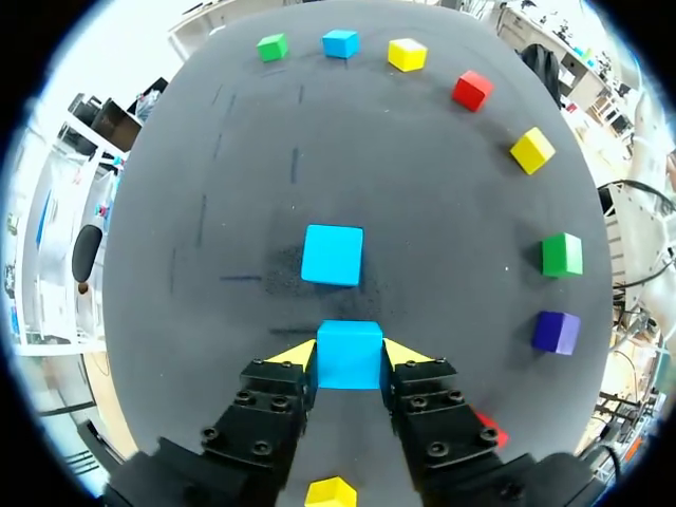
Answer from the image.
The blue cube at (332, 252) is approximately 3.0 cm in width.
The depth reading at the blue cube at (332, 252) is 11.5 cm.
